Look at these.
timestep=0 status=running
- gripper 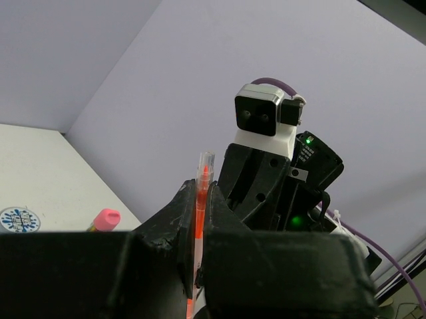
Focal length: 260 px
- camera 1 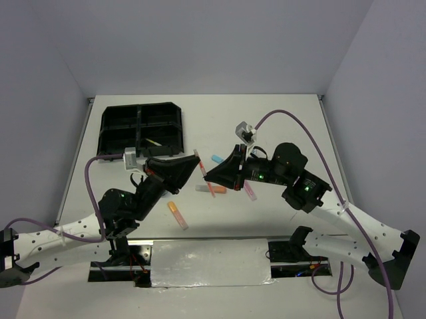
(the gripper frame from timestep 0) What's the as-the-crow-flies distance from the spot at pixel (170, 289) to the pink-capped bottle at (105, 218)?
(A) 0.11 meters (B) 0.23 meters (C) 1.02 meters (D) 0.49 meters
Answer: D
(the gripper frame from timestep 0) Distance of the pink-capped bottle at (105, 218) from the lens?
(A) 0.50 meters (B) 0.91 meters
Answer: A
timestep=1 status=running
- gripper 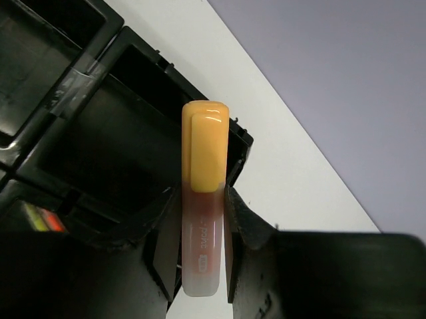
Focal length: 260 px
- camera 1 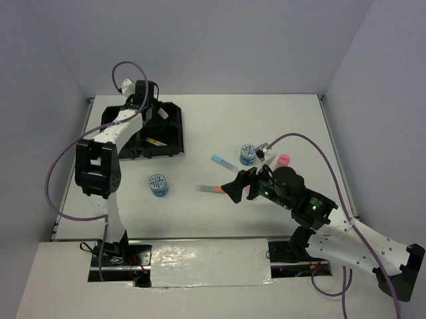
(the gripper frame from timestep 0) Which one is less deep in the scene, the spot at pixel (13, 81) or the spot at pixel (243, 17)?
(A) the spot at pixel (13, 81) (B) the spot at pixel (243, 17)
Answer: A
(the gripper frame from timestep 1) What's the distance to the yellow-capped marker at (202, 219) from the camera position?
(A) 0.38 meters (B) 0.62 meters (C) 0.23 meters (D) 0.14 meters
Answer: D
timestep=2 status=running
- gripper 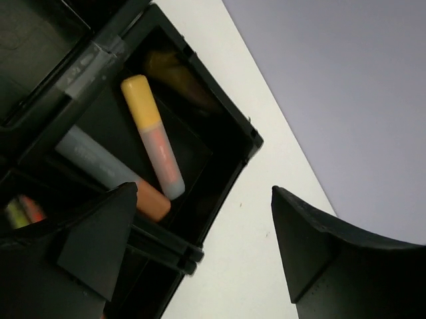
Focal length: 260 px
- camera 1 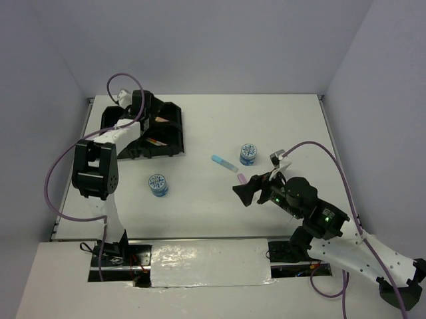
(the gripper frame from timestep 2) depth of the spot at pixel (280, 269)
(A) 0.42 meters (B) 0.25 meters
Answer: A
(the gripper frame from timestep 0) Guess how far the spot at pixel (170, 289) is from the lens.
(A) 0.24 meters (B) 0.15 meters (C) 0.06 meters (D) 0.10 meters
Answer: C
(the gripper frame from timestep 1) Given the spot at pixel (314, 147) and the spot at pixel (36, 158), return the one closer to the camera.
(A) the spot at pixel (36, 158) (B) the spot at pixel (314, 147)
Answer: A
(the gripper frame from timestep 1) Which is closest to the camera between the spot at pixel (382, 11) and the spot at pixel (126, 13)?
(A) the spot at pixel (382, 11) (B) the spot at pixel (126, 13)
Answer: A
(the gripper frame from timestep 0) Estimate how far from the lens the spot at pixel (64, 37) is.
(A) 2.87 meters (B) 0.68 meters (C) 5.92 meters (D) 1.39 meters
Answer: B
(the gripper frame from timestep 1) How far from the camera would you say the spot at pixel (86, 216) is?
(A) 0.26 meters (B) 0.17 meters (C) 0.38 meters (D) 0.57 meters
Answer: B
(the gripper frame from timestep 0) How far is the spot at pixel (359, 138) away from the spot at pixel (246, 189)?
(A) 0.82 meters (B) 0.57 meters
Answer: B
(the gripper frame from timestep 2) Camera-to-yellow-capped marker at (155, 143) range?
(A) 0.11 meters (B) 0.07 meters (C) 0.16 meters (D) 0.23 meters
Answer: D
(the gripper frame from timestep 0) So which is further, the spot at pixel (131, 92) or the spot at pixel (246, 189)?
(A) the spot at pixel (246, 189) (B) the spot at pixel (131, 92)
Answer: B
